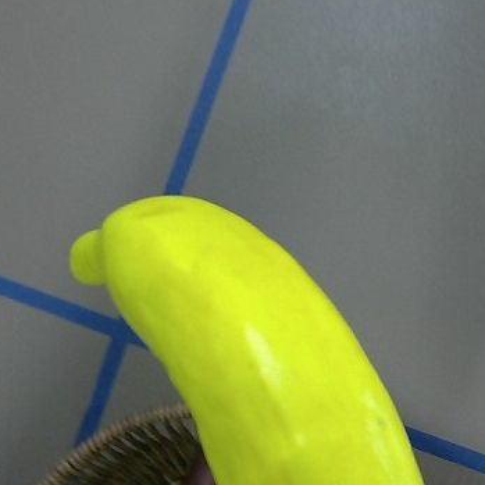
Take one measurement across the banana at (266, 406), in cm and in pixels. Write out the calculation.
True size ~ 4.4 cm
Edge pixels: (201, 444), (361, 352)
Apparent size = sqrt((361 - 201)**2 + (444 - 352)**2) = 185 px
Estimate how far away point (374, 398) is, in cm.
14.0
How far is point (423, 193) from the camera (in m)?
0.366
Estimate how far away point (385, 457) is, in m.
0.133
